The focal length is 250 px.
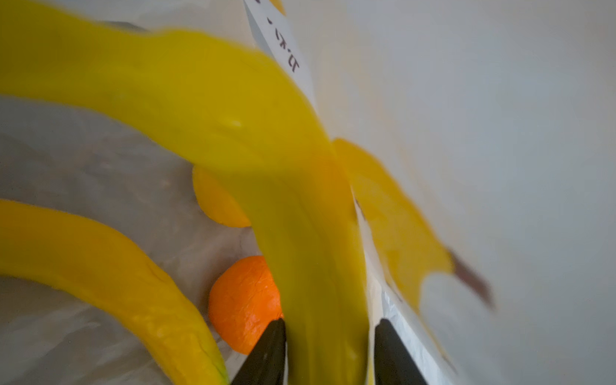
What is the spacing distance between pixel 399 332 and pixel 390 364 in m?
0.27

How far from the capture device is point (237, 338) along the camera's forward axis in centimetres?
14.6

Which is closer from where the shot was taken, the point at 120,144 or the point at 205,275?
the point at 120,144

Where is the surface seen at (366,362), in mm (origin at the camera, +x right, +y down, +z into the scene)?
(19, 50, 77)

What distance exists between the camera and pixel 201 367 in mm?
130

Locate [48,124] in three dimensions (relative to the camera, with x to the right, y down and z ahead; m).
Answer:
(-0.125, -0.031, 0.132)

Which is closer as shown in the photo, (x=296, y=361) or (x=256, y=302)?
(x=296, y=361)

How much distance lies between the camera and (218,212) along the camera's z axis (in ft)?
0.52

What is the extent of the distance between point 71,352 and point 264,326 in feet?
0.29

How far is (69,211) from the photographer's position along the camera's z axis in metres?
0.13

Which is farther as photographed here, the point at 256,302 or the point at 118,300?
the point at 256,302

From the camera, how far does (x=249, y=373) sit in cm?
6.8

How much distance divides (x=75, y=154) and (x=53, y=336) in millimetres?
81

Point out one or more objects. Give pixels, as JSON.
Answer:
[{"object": "blurred banana", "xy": [198, 105]}]

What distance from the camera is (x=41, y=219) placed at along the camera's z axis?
106 millimetres

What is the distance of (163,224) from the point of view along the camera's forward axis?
16.1 centimetres

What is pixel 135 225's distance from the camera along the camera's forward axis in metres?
0.15

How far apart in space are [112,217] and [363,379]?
0.15 m
